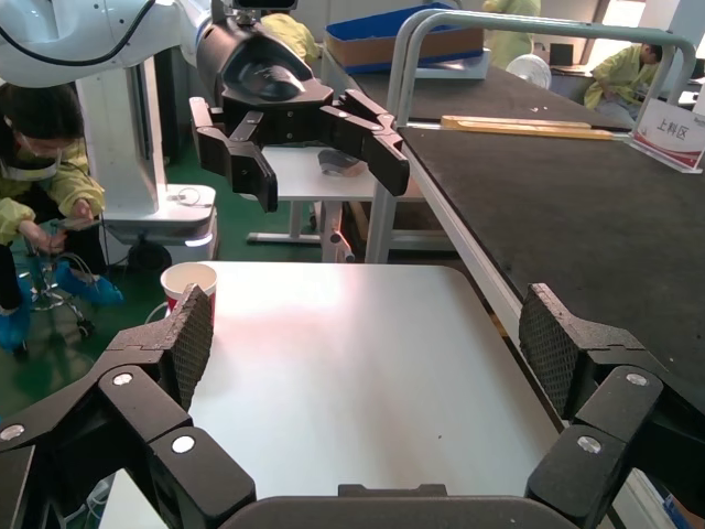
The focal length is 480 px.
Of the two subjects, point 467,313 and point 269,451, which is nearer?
point 269,451

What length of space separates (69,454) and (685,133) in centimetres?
126.4

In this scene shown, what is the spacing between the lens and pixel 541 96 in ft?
5.096

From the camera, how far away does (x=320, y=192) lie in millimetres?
1402

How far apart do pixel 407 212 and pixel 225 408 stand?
2.665 ft

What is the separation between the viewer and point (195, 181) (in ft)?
10.824

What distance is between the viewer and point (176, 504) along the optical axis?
76 mm

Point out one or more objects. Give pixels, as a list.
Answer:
- paper cup (190, 282)

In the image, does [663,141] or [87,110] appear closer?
[663,141]

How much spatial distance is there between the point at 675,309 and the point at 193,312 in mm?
574

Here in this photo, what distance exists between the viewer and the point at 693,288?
583 millimetres

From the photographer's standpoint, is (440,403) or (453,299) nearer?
(440,403)

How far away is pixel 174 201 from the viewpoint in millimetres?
2257

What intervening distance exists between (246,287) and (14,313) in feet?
4.078

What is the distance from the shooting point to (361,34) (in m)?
1.778

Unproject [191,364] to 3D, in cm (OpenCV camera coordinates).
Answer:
(-4.3, 2.7, 12.7)

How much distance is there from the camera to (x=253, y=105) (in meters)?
0.315

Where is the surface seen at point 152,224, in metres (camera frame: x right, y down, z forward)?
(-0.894, -0.179, 2.107)
